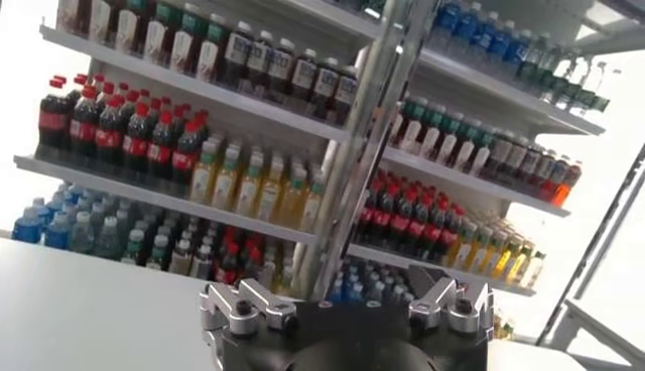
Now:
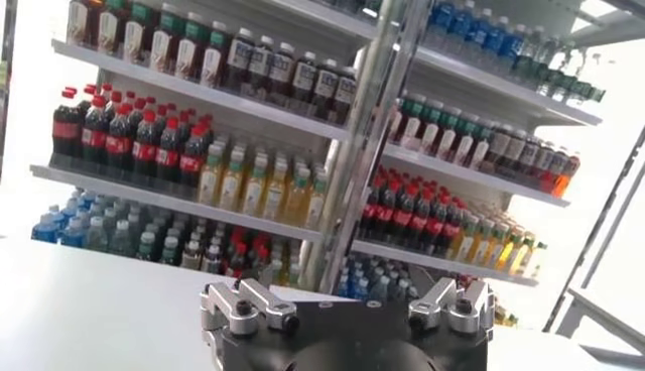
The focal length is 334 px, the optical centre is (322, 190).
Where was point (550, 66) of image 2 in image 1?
[555, 73]
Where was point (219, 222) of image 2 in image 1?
[211, 221]
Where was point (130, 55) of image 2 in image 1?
[123, 46]
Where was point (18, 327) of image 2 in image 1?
out of view
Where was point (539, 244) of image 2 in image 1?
[537, 253]
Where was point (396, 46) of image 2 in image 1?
[399, 49]
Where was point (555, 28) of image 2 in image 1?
[561, 35]
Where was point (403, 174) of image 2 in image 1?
[402, 178]
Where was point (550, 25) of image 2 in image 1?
[556, 31]
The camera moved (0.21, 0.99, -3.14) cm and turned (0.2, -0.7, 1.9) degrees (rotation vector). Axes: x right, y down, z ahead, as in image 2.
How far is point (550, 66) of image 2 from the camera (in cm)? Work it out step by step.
In image 1: (555, 73)
Lens distortion: small
Without the rotation = (555, 73) rotated by (-0.2, 0.7, -1.9) degrees = (557, 66)
Disparity in x = 557 - 550 = 7 px, too small to triangulate
Depth by eye ~ 124.3 cm
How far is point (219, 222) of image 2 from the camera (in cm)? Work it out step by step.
In image 1: (211, 221)
Lens distortion: small
Without the rotation = (211, 221) rotated by (-0.2, 0.7, -1.9) degrees = (217, 226)
Disparity in y = 226 - 222 = 4 px, too small to triangulate
Depth by eye ~ 129.2 cm
